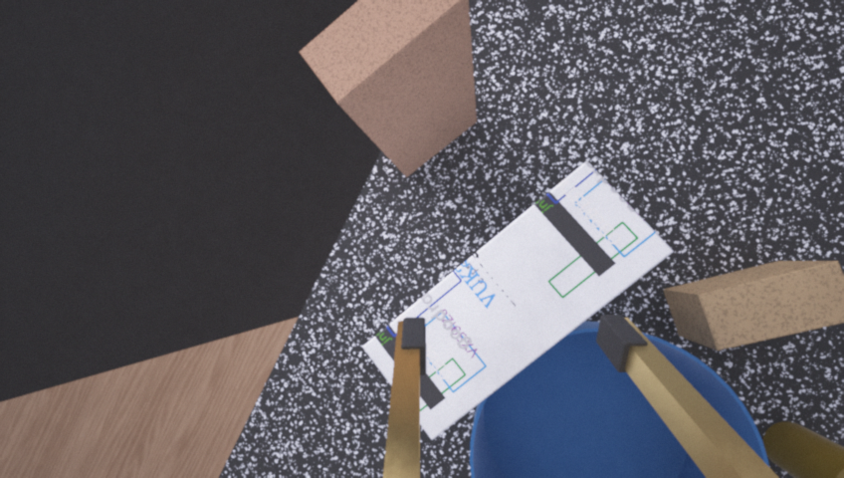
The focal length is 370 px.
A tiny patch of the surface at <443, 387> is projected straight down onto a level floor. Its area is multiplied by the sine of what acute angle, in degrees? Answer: 90
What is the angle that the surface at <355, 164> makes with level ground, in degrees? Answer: 90
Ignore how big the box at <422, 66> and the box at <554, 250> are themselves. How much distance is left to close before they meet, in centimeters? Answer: 10
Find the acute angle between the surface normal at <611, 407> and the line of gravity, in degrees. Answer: 0
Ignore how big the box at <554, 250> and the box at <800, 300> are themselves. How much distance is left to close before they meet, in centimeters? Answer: 7
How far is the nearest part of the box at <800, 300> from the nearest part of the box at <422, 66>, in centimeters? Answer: 21
